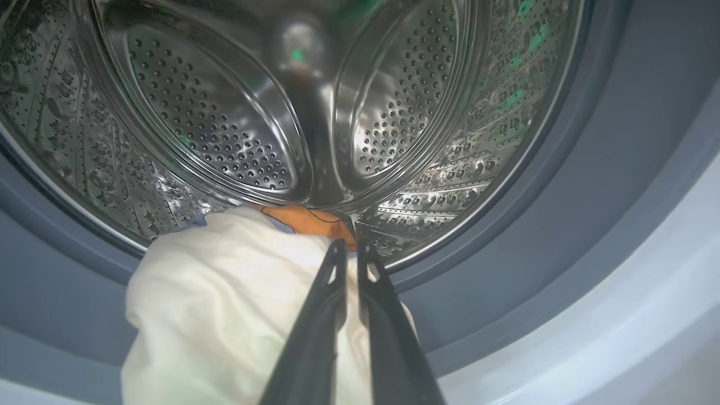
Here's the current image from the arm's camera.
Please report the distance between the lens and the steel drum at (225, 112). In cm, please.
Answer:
around 39.6 centimeters
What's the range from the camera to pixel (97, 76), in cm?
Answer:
around 31.6 centimeters
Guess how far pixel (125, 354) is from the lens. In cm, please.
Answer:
around 11.4 centimeters
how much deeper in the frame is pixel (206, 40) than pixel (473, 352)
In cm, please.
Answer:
around 19.6 centimeters
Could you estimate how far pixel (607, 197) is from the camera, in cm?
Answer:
around 12.6 centimeters
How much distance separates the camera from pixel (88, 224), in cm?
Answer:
around 15.1 centimeters
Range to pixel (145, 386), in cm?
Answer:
around 10.4 centimeters
